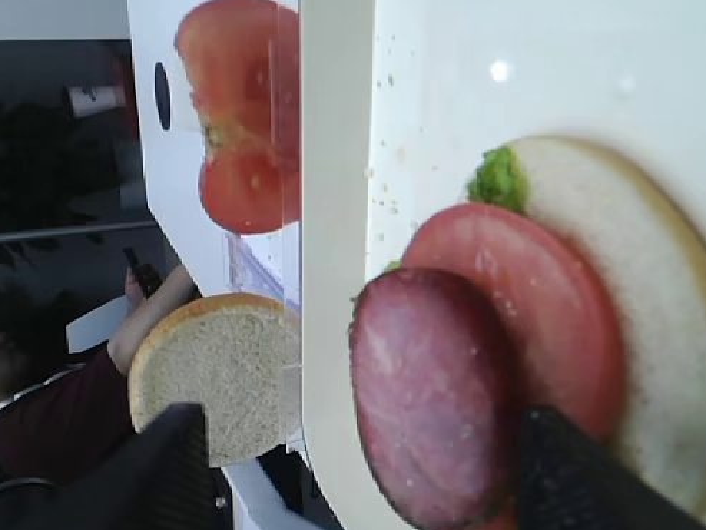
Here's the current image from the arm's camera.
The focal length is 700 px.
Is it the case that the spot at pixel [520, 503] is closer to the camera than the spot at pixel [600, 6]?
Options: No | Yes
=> Yes
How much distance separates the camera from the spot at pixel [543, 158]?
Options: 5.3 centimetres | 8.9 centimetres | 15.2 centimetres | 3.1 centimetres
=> 15.2 centimetres
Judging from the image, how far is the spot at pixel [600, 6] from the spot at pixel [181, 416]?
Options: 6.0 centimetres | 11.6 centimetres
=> 11.6 centimetres
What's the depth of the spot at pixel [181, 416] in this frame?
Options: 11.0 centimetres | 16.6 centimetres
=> 11.0 centimetres
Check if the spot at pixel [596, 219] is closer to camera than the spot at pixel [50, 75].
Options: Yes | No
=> Yes
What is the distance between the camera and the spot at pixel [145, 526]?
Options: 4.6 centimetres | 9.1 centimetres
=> 9.1 centimetres
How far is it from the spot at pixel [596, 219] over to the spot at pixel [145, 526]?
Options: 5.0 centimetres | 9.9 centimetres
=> 9.9 centimetres
